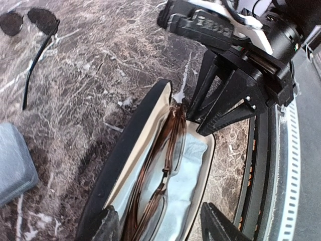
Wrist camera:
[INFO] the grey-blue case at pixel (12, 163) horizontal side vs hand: left
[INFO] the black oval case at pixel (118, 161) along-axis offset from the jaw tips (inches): 1
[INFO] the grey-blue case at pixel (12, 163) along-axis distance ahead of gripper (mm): 27
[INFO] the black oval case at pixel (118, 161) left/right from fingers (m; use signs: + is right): -0.03
